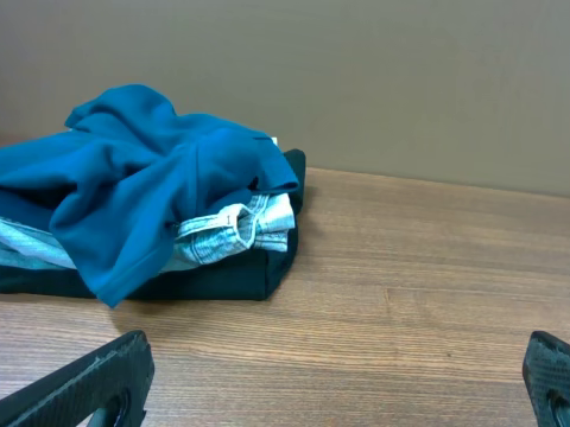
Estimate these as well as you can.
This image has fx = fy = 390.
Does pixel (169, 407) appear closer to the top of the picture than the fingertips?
No.
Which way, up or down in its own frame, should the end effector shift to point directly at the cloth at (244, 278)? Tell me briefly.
Move down.
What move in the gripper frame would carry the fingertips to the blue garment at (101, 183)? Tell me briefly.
You'd move 179 mm left, 32 mm down and 196 mm forward.
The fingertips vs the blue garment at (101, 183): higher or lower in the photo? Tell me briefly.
The fingertips are lower in the photo.
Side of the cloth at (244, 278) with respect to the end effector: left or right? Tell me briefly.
Measured against the claw, the cloth at (244, 278) lies left.
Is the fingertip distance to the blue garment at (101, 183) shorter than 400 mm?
Yes
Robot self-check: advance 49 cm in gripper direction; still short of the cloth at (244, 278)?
No
